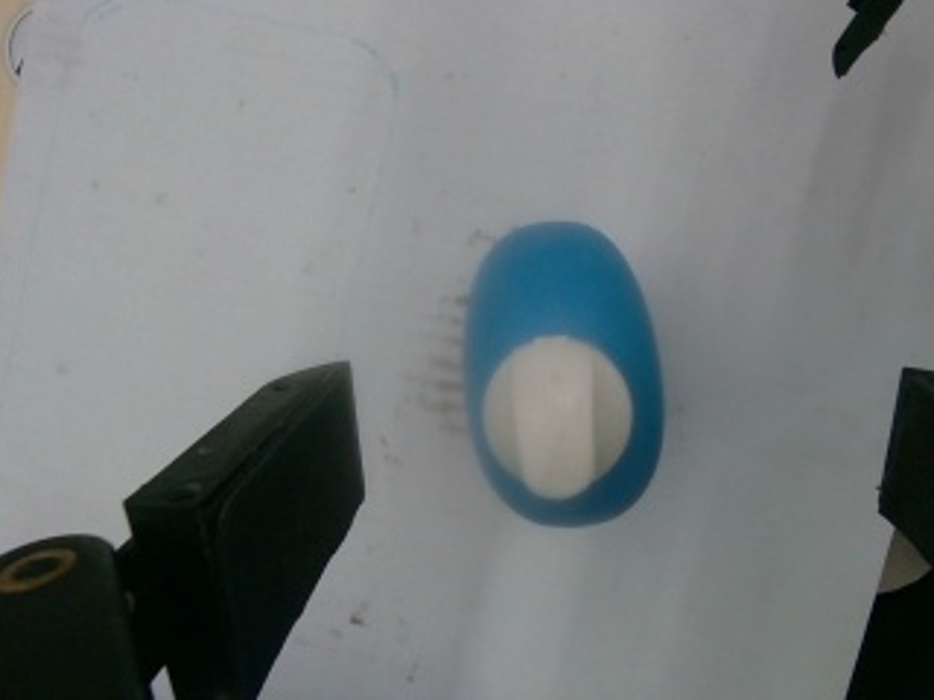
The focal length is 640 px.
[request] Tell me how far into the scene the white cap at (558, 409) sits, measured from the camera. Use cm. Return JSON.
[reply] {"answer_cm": 13.1}
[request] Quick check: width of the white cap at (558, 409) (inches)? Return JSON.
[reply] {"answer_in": 1.3}
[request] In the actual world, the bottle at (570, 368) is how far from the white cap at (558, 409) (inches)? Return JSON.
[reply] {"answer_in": 0.4}
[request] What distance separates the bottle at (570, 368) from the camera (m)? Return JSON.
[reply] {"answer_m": 0.134}
